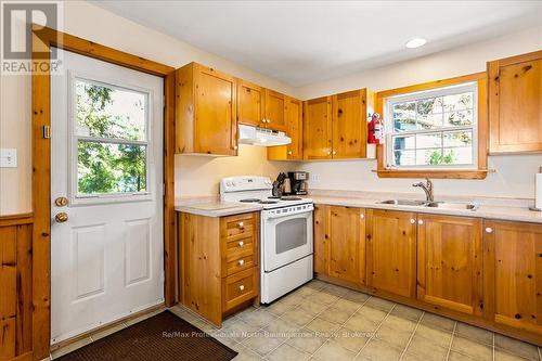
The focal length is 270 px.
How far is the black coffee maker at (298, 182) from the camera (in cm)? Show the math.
Edge pixels: (298, 170), (298, 194)
Real span: about 33.7 cm
Span in pixels = 194 - 170 = 24 px
Depth = focal length * real span / span in pixels = 270 * 33.7 / 24 = 379.1 cm
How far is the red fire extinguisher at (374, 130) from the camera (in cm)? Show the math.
Edge pixels: (375, 112), (375, 144)
Real span: about 35.4 cm
Span in pixels = 144 - 112 = 32 px
Depth = focal length * real span / span in pixels = 270 * 35.4 / 32 = 298.7 cm
